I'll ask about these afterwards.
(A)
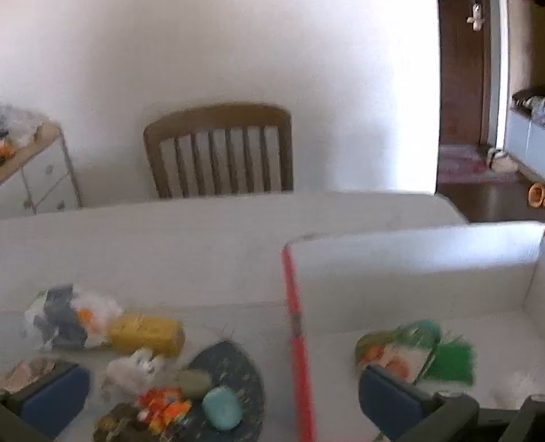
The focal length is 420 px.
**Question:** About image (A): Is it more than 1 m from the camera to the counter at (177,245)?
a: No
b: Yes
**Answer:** a

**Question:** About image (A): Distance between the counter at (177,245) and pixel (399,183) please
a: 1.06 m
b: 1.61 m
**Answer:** a

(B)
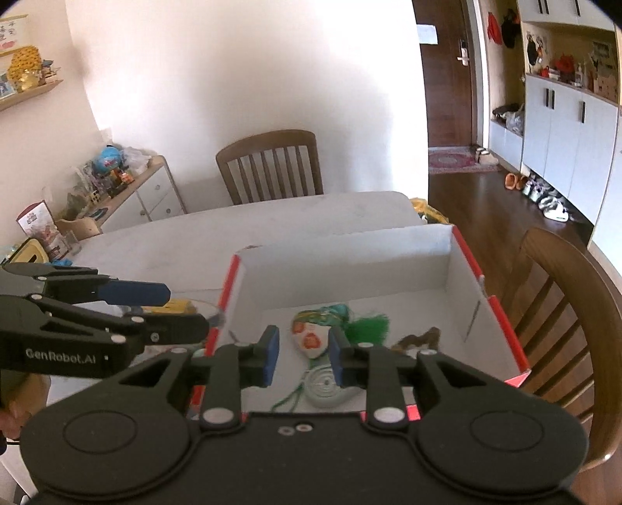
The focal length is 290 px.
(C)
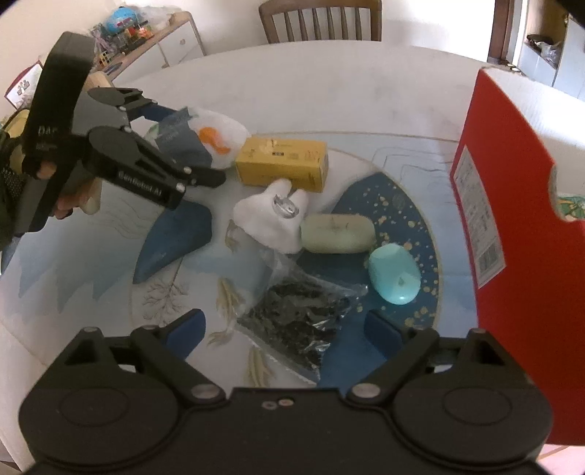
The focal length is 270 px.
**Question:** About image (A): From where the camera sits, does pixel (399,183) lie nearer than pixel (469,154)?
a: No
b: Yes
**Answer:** b

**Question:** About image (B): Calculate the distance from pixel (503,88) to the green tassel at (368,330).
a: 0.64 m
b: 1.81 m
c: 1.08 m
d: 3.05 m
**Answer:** d

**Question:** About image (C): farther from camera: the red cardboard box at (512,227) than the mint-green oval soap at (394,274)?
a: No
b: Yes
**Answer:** a

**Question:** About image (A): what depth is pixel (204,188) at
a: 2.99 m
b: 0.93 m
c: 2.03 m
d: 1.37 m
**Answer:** d

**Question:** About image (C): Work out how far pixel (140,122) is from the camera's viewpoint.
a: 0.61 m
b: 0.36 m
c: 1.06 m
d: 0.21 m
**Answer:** b

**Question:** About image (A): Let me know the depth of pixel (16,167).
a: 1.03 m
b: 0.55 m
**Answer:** a

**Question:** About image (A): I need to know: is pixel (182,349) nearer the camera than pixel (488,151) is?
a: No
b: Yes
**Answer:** b

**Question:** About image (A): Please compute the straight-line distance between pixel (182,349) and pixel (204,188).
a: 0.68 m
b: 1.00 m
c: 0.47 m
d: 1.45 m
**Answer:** b

